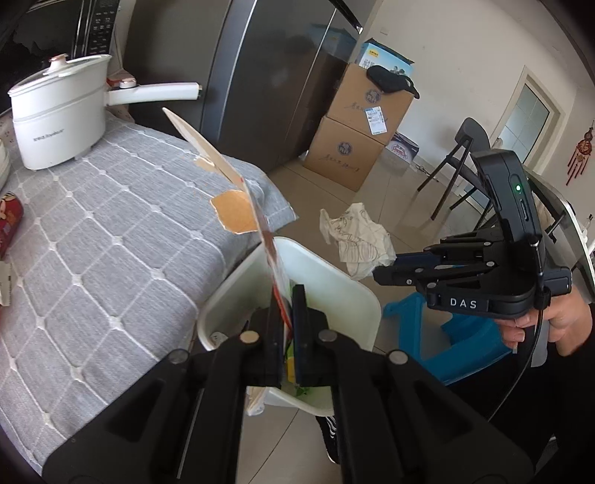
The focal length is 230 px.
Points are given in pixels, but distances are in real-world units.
(1) How far does the spot at (x=266, y=140) sit from the spot at (x=432, y=143)?
Solution: about 221.1 cm
(2) Camera-to-spot at (x=396, y=324) range?
Solution: about 64.9 cm
(3) Is the spot at (x=432, y=143) nearer than 400 cm to the camera or not? (yes/no)
Solution: yes
(4) Taking 200 cm as the threshold, is the spot at (x=266, y=140) beyond it from the camera? (yes/no)
Solution: no
